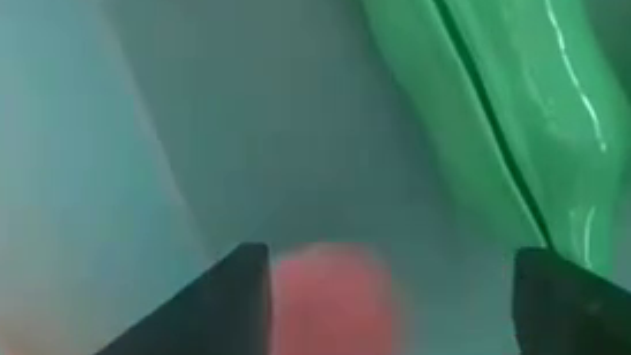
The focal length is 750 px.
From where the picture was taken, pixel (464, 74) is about 10.7 cm away.
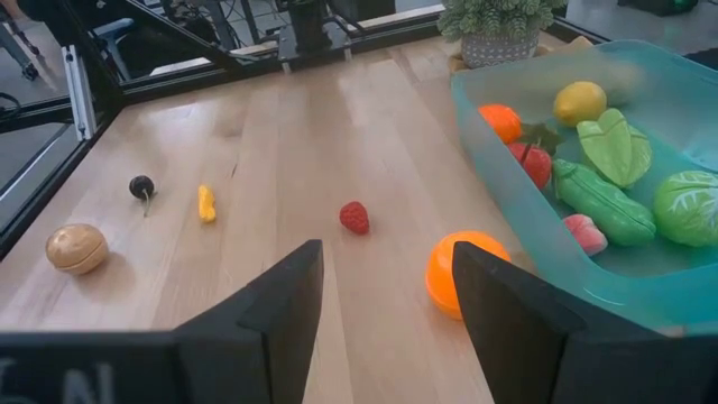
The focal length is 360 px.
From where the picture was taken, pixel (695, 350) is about 3.9 cm away.
